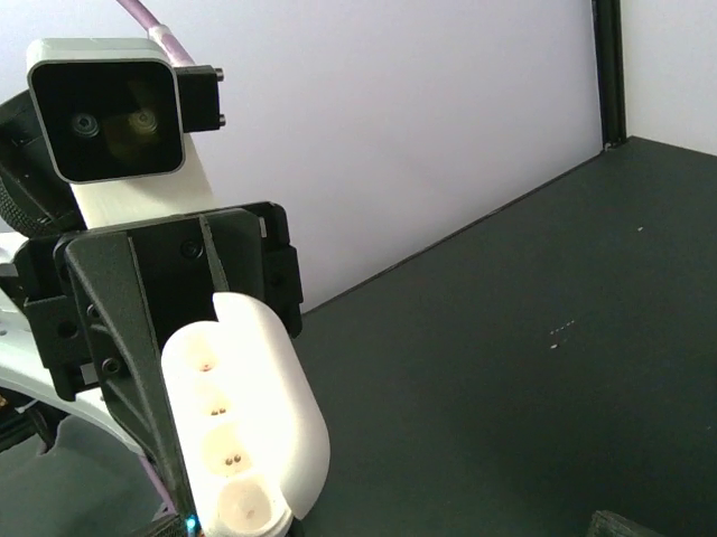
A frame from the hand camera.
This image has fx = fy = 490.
What distance separates the spot at pixel 9,49 from the camera (centimeters)? About 53.3cm.
I'd like to know which is nearer the camera: the spot at pixel 117,45 or the spot at pixel 650,55. The spot at pixel 117,45.
delta depth the spot at pixel 671,496 vs the spot at pixel 204,510 (centimeters)? About 23.7cm.
Checking: how far is the spot at pixel 214,356 from my camera right now (centimeters)? About 14.3cm.
depth of the spot at pixel 64,425
Measure in centimeters. About 70.1cm.
Please estimate how far the spot at pixel 9,49 lies from the spot at pixel 671,496. Measure in centimeters. About 75.9cm.
